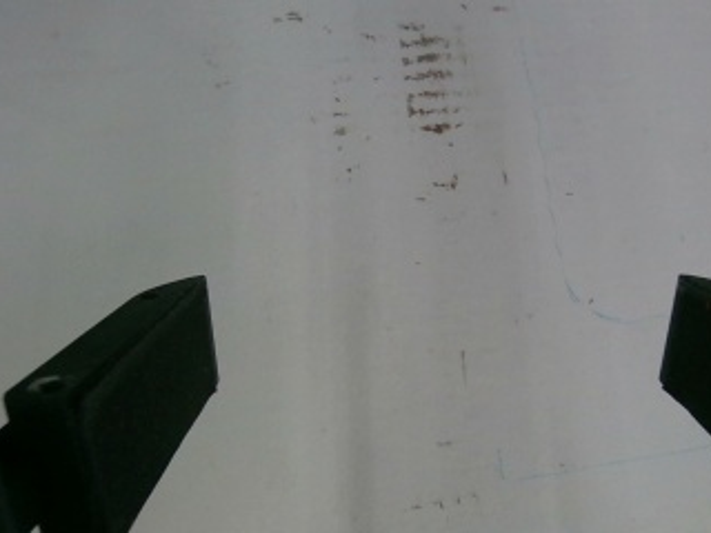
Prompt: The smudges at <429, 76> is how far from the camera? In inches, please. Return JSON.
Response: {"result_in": 10.9}

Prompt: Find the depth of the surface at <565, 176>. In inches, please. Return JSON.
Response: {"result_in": 10.7}

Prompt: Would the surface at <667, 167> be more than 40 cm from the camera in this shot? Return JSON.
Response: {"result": false}

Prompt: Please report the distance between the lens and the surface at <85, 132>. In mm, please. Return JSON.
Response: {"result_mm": 254}

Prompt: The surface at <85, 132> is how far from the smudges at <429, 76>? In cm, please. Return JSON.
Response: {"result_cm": 18.6}

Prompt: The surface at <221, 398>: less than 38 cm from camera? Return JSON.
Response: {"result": true}

